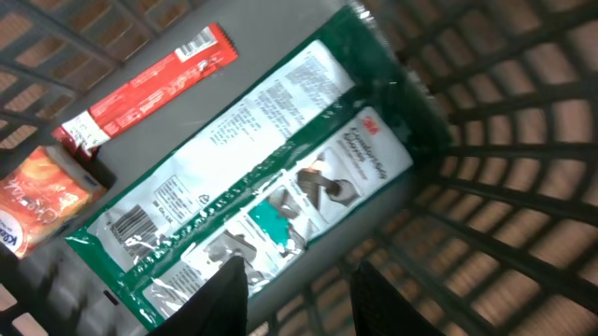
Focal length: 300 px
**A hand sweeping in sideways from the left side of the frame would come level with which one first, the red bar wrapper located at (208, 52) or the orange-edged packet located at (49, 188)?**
the orange-edged packet

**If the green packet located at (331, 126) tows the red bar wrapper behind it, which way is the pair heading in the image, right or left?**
right

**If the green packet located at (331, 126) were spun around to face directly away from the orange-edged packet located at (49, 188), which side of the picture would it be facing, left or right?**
right

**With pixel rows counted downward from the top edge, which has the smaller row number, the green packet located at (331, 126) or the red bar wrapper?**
the red bar wrapper

